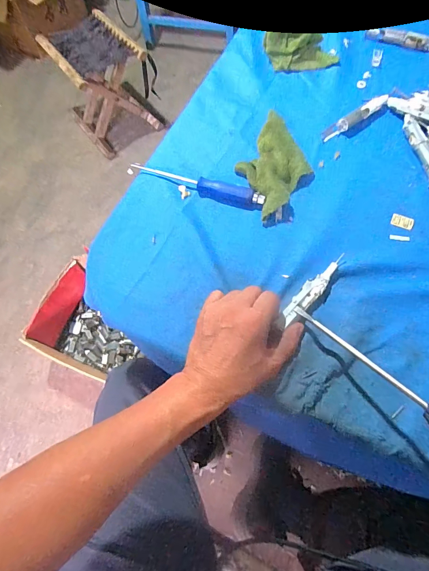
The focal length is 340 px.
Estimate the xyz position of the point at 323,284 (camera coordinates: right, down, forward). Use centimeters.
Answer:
(12.2, -0.1, 37.6)

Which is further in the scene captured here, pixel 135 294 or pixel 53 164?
pixel 53 164

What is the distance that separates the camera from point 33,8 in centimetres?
144.3

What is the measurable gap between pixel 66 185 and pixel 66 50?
17.27 inches

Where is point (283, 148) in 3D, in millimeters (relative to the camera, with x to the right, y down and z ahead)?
(94, -187, 457)

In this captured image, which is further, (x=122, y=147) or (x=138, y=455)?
(x=122, y=147)

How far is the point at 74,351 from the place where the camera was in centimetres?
98.0

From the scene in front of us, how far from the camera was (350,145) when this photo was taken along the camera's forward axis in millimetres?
473

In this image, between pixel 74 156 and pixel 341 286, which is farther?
pixel 74 156

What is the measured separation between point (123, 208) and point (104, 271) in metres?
0.09

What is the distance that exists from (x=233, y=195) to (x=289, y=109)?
197 mm

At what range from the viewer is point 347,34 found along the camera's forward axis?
561 millimetres

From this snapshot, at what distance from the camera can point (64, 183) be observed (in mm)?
1270

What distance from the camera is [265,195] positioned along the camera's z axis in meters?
0.43

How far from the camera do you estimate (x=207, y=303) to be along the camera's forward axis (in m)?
0.36

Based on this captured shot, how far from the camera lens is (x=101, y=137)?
133.8 centimetres

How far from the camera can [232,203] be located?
0.44m

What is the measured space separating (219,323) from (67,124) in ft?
4.71

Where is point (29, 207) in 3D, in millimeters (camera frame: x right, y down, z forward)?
(-670, -283, 1224)

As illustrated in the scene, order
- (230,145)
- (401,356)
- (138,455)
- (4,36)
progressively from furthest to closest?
(4,36), (230,145), (401,356), (138,455)

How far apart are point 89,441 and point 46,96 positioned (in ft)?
5.59

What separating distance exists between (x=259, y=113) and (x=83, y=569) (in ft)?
2.04

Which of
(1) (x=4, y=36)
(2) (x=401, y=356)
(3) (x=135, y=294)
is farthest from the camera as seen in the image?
(1) (x=4, y=36)
